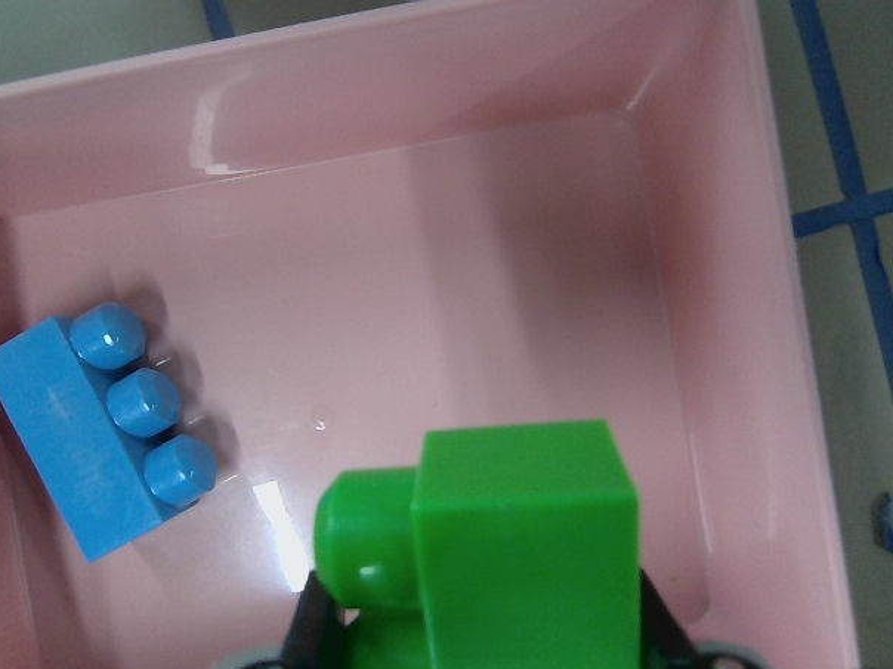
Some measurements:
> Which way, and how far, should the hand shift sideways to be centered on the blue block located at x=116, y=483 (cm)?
From here, 13.1cm left.
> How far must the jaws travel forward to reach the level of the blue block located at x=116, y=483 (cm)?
Roughly 10.3cm.
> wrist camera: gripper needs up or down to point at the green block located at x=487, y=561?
Up in the wrist-cam view.
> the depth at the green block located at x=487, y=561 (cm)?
About 12.2cm.
